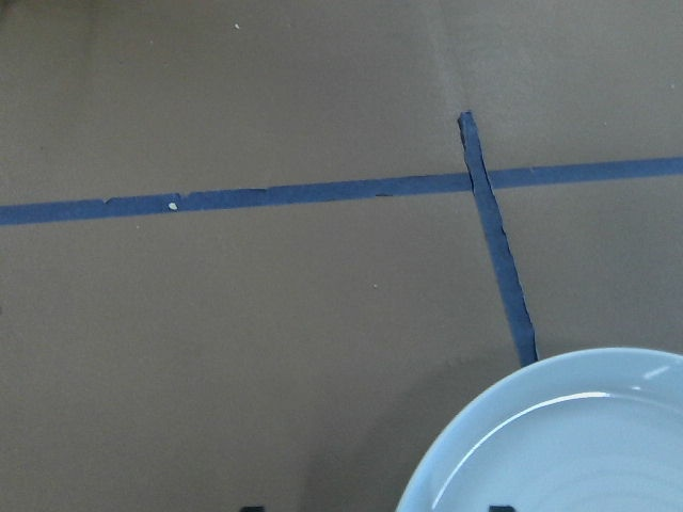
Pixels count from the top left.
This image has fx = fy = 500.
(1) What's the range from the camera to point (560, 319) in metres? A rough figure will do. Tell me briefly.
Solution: Point (560, 319) sits about 0.21 m away.
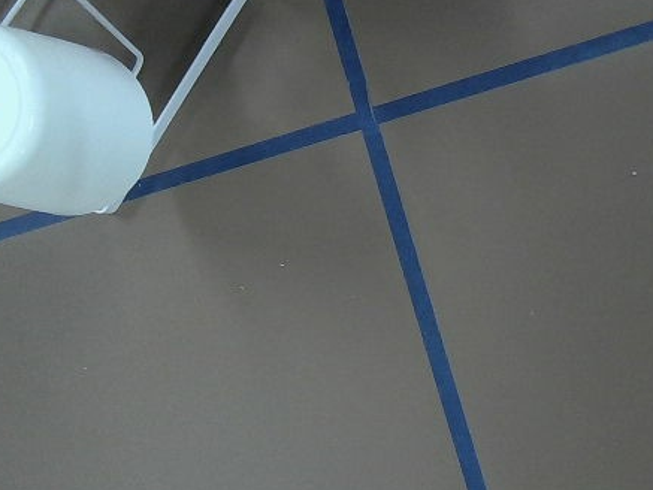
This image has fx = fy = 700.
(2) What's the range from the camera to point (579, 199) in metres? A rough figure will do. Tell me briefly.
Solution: Point (579, 199) sits about 0.36 m away.
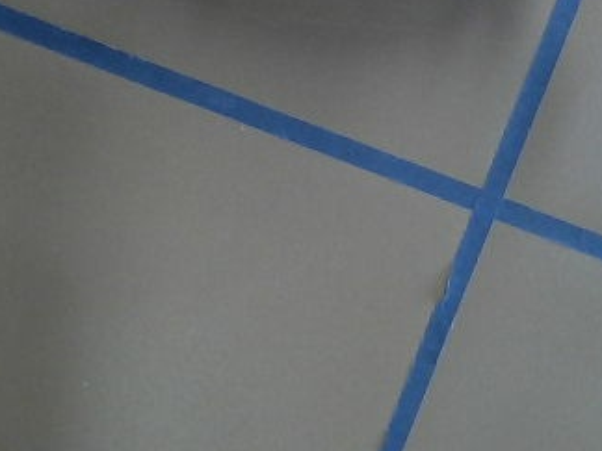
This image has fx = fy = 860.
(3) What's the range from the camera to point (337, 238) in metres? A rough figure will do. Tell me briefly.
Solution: Point (337, 238) sits about 0.36 m away.
